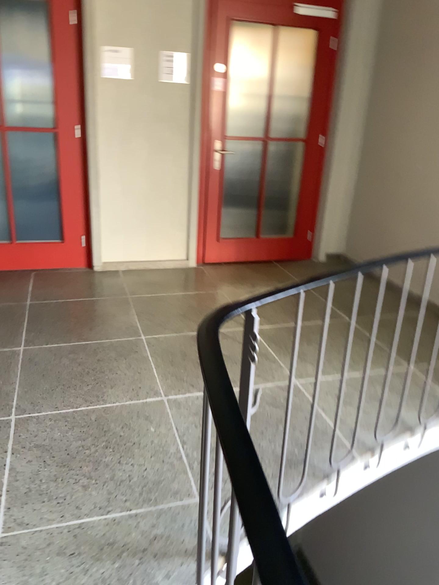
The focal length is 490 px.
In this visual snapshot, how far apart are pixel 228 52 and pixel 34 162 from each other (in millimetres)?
1765

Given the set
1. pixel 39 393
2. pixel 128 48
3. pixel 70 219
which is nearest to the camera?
pixel 39 393

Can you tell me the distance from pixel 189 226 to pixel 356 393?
2281mm

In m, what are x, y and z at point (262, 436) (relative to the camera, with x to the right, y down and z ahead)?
(0.19, 0.65, 2.20)

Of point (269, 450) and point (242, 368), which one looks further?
point (269, 450)

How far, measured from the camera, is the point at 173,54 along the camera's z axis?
3719 millimetres

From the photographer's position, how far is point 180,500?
1815 mm

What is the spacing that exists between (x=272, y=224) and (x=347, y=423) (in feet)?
9.54

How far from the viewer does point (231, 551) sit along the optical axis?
122 centimetres

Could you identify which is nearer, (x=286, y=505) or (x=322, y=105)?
(x=286, y=505)

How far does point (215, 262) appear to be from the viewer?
447 cm

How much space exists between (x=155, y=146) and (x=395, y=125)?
1.95 metres

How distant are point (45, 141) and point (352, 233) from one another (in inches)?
110

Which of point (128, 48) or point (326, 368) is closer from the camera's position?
point (326, 368)

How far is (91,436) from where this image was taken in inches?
83.7

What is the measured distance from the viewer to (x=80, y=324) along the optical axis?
10.2ft

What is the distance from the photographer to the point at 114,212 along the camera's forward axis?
4023 millimetres

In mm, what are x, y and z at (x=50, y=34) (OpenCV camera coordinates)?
(-1213, -1830, 3500)

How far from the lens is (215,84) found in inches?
155

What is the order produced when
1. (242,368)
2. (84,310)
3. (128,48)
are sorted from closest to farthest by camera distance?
(242,368), (84,310), (128,48)

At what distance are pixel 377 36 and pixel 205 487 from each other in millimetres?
4178

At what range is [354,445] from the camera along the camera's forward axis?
2229 millimetres

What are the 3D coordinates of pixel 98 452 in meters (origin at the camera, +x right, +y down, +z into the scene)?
(-0.51, 0.67, 2.04)
